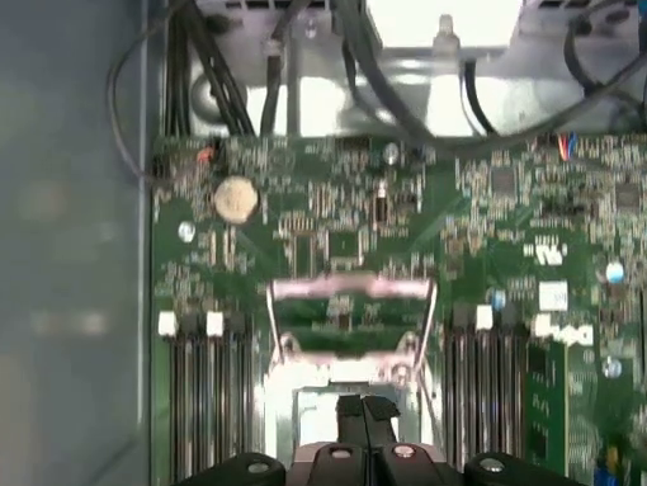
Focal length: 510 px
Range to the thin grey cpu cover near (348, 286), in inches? 9.1 in
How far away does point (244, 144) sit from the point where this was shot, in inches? 9.2 in
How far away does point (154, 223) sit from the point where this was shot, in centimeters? 23.3 cm
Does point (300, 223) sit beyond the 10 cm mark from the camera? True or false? true
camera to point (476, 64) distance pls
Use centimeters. 24.4 cm
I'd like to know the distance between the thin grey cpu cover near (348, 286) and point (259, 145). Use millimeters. 77 mm
